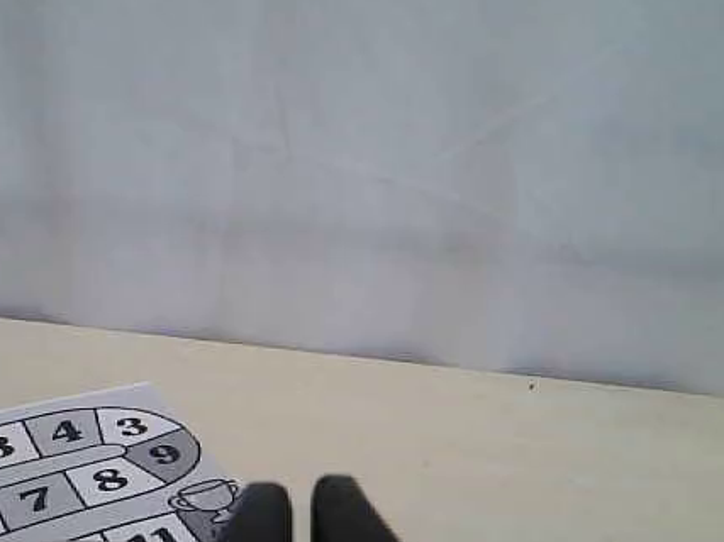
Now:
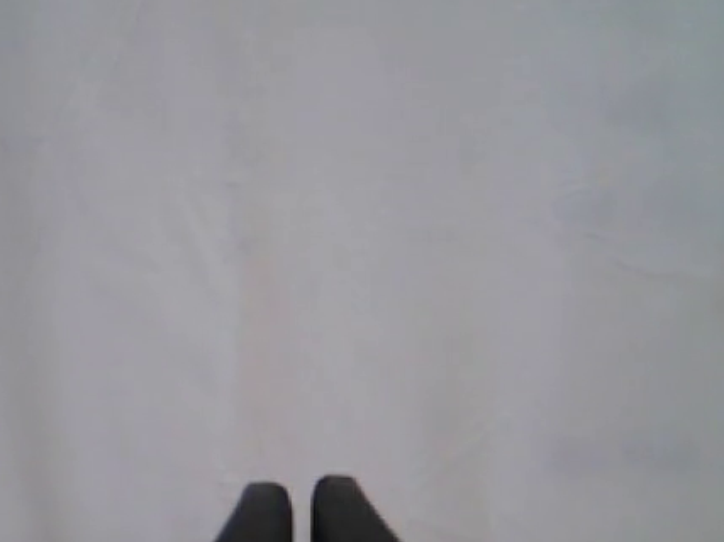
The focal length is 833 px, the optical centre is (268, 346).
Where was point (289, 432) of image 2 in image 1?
[314, 80]
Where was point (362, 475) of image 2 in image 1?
[388, 136]
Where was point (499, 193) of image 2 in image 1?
out of view
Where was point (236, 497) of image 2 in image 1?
[249, 149]
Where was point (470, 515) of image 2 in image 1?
[497, 190]
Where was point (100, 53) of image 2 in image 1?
out of view
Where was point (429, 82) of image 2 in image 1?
out of view
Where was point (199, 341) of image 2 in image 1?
out of view
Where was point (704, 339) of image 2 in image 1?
out of view
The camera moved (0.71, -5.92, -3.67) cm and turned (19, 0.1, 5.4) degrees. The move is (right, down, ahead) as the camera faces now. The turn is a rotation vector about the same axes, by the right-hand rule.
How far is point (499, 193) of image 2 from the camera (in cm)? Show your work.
In image 1: out of view, so can't triangulate
Depth by eye ≈ 66.3 cm
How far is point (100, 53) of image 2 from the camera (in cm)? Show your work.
In image 1: out of view, so can't triangulate
Depth by eye ≈ 67.5 cm
